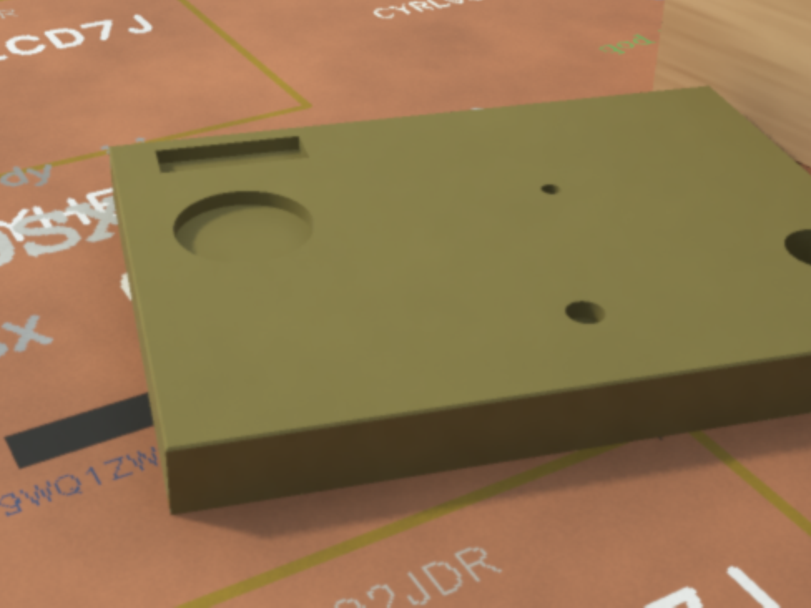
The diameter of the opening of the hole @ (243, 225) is 31 mm.
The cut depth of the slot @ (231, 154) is 4 mm.
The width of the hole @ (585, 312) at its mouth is 8 mm.
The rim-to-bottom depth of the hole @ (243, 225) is 4 mm.
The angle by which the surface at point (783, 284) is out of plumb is 90 deg.
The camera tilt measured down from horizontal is 34 deg.
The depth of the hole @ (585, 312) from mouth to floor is 4 mm.
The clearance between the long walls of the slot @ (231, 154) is 12 mm.
